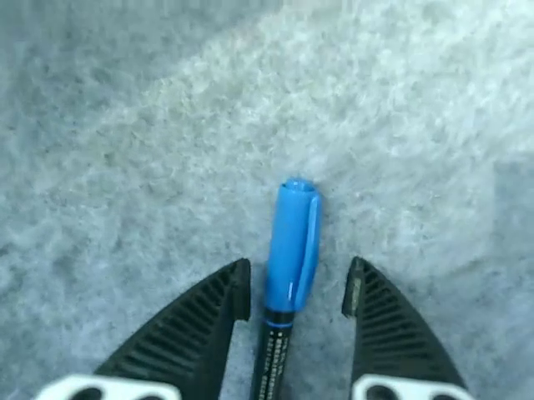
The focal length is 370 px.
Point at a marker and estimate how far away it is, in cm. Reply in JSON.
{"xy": [292, 242], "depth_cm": 11.4}
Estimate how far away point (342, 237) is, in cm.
11.9
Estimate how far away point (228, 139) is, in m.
0.117
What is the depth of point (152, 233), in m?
0.128
